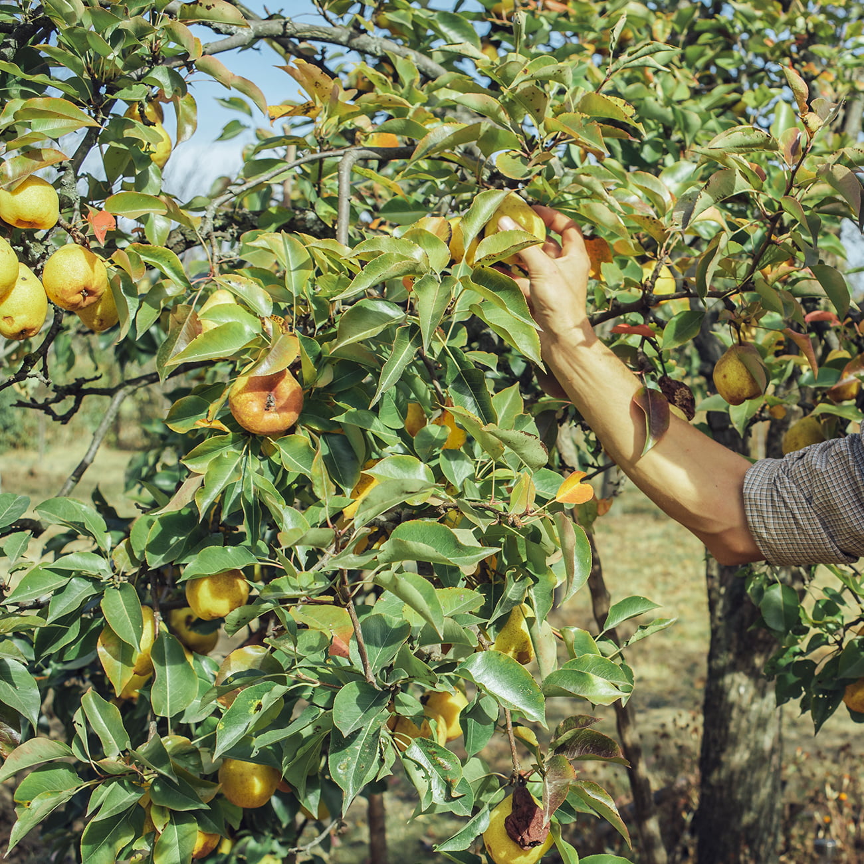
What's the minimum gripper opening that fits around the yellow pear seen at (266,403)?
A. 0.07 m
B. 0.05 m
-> A
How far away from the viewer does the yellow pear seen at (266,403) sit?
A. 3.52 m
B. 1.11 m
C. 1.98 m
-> B
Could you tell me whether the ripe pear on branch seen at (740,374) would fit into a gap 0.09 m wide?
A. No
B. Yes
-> B
